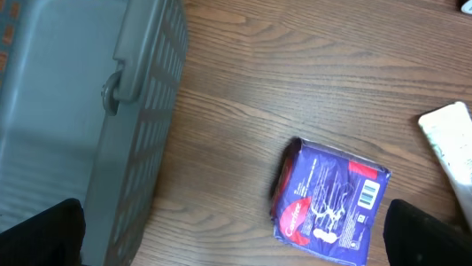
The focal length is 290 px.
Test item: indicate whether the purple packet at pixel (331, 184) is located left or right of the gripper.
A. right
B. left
A
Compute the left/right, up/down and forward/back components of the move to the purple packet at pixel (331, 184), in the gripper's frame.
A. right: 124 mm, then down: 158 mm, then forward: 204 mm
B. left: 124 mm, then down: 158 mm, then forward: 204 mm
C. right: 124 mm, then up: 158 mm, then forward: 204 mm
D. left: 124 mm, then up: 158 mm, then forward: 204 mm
A
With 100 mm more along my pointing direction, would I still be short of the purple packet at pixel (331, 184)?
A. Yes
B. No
A
